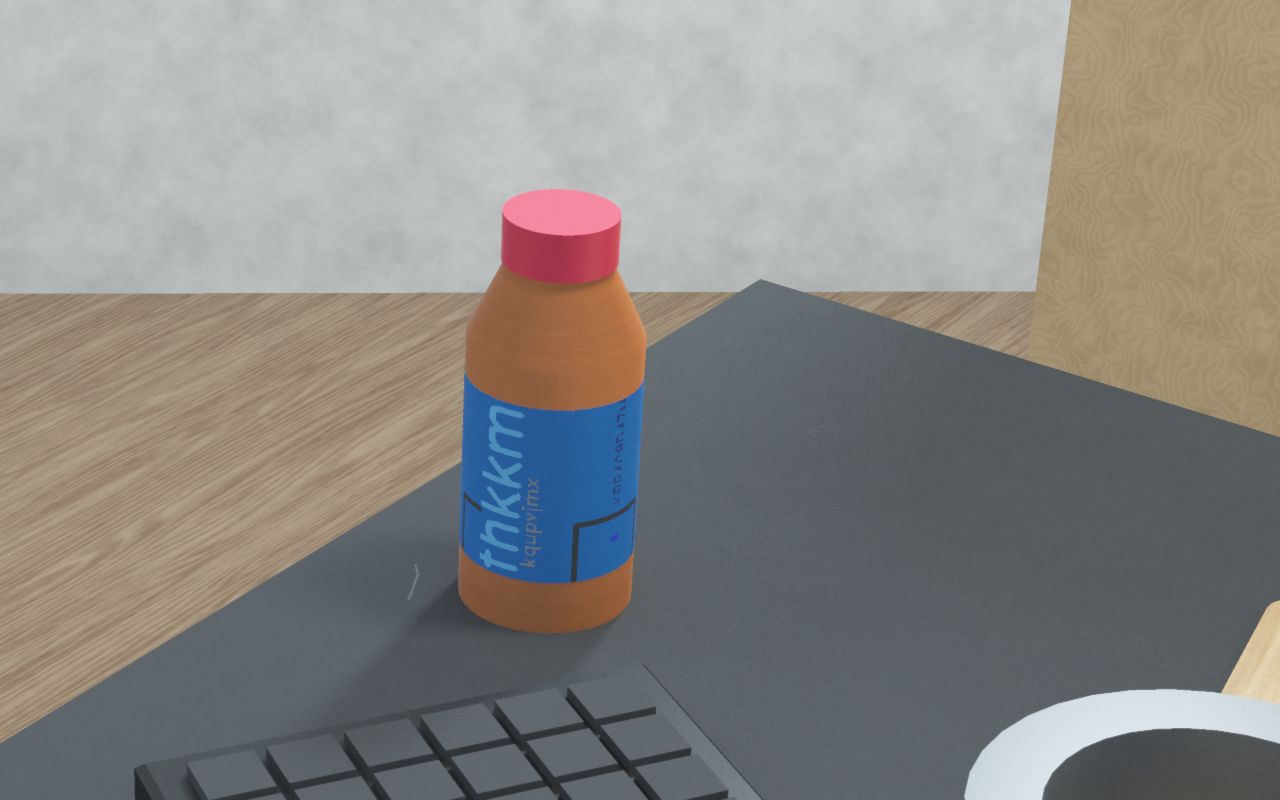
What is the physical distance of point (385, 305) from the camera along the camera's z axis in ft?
10.14

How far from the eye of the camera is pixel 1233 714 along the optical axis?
2.182 feet

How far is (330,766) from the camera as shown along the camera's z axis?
0.68 metres

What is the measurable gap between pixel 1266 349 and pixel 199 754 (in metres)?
0.62

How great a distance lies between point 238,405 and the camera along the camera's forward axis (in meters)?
2.87

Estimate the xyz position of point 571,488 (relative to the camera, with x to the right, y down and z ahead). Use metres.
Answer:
(-0.017, 0.022, 0.761)

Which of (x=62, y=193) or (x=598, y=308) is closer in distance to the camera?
(x=598, y=308)

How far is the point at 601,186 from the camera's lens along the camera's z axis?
3095 mm

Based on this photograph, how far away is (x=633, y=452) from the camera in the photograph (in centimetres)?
77.2

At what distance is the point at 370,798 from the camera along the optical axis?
67.2cm

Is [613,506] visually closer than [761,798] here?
No

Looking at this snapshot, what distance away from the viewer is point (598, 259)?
2.445ft

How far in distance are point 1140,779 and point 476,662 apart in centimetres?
18.4

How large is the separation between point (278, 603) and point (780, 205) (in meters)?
2.37

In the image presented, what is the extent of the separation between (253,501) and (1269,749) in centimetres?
209.5

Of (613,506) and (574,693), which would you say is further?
(613,506)

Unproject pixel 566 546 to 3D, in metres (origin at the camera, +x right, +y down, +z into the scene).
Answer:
(-0.019, 0.038, 0.768)

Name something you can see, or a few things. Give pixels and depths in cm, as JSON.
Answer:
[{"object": "bottle", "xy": [552, 422], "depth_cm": 75.2}]
